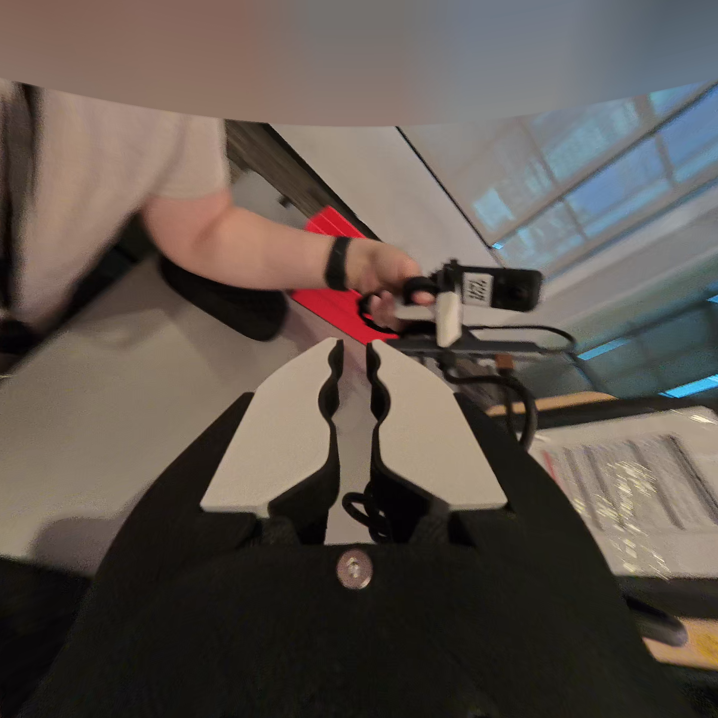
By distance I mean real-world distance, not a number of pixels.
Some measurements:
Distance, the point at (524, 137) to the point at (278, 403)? 10.6 ft
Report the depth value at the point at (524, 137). 7.9 ft
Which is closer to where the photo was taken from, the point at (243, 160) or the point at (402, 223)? The point at (243, 160)
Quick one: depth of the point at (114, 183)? 0.8 ft
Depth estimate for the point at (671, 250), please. 8.7 ft
